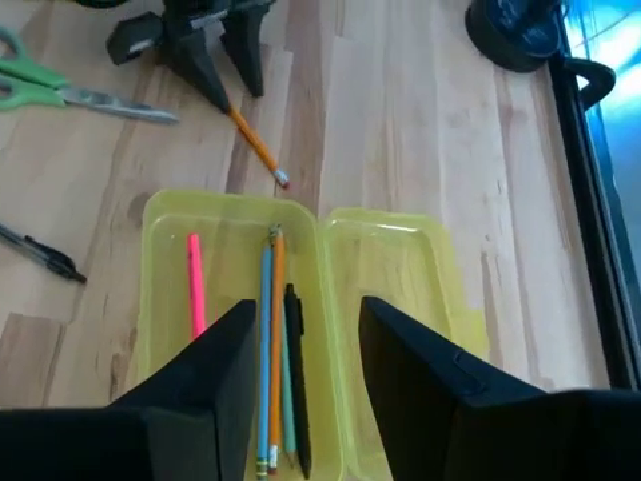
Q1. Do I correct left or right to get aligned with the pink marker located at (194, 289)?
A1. left

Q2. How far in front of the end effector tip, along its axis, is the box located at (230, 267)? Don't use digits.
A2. twenty-three centimetres

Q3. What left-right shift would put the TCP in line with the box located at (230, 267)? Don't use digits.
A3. four centimetres to the left

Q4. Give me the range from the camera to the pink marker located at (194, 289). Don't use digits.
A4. thirty-three centimetres

